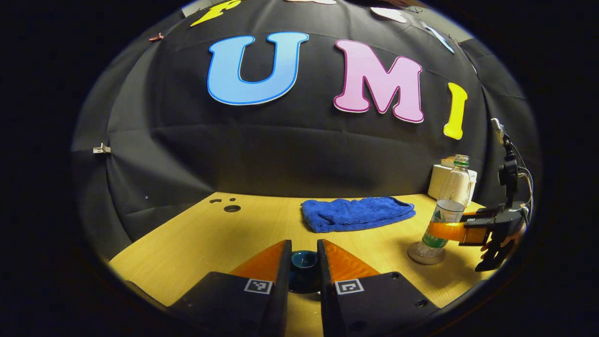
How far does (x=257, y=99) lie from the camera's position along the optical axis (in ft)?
1.276

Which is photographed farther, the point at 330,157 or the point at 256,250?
the point at 330,157

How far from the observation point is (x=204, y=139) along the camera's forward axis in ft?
1.468

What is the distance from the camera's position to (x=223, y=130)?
0.437 meters

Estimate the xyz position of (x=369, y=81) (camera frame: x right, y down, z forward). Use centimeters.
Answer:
(20.7, -29.2, 36.8)

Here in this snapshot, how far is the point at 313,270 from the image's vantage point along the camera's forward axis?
0.105 m

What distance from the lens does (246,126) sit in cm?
43.4

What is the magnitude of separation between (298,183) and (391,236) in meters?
0.352

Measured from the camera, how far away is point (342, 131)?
0.439 meters

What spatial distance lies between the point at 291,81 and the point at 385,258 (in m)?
0.529

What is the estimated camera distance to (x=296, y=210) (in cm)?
47.8

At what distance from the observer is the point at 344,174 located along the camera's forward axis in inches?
19.92

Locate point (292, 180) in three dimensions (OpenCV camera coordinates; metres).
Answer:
(-0.023, 0.047, 0.529)

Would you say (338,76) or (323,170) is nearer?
(338,76)

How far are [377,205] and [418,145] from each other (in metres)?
0.292

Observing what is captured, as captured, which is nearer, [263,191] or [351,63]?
[351,63]

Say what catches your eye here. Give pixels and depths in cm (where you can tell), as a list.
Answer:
- pale disc [416, 256]: 18.1 cm
- bottle [445, 205]
- table [222, 239]: 28.0 cm
- dark teal lid [303, 260]: 11.8 cm

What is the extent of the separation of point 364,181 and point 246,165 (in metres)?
0.409
